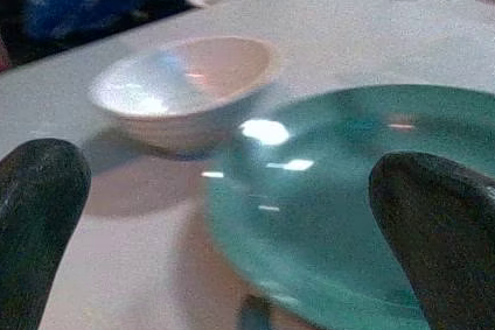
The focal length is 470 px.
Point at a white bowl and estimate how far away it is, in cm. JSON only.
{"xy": [181, 95], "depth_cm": 45.9}
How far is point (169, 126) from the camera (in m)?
0.34
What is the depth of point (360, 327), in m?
0.20
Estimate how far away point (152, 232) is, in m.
0.32
